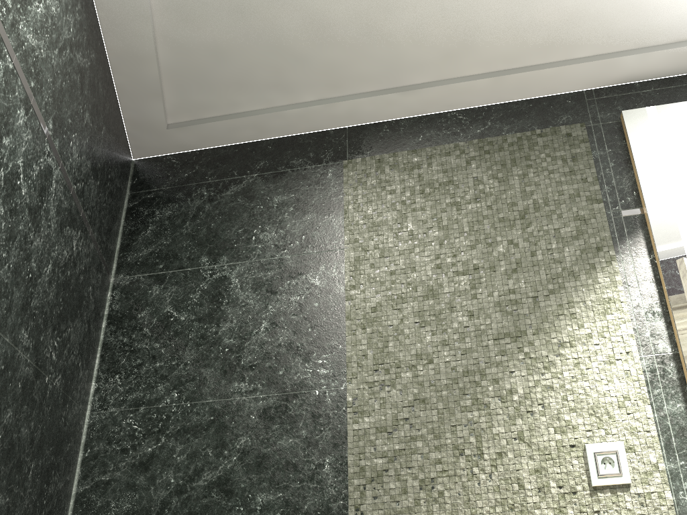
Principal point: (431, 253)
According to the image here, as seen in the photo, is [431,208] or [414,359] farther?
[431,208]

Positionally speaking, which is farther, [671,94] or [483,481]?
[671,94]

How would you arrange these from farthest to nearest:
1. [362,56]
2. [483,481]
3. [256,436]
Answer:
[362,56] > [256,436] > [483,481]

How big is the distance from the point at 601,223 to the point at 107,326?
2034 millimetres

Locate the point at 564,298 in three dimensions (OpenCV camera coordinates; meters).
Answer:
(0.49, 0.17, 2.15)

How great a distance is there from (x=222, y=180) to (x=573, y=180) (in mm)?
1534

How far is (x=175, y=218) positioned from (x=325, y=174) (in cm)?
69

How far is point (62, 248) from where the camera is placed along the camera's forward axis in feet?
5.97

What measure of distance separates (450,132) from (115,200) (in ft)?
4.75

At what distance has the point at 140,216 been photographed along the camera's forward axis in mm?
2621

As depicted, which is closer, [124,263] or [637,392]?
[637,392]

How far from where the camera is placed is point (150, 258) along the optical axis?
2.52 m

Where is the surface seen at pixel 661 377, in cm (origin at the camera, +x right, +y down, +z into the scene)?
(78, 42, 198)

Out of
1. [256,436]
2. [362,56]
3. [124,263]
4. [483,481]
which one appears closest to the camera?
[483,481]

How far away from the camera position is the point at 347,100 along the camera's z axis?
8.16 ft

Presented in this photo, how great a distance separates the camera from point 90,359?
2263 millimetres

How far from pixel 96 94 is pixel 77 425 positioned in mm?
1195

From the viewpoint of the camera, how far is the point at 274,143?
2.67 m

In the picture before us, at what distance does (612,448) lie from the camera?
190 cm

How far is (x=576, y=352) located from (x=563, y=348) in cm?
5

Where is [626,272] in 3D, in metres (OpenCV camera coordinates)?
(0.72, 0.07, 2.15)

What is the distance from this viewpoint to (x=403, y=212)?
7.89 ft

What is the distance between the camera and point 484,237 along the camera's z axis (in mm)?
2302
